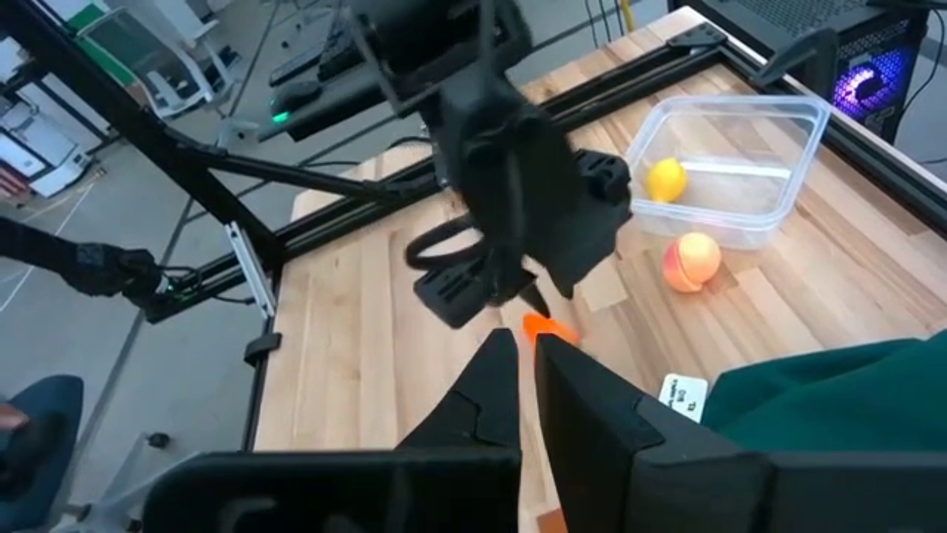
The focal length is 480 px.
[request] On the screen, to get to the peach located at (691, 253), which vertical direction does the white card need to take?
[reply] up
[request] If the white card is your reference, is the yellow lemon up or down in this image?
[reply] up
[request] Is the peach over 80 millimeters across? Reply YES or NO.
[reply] NO
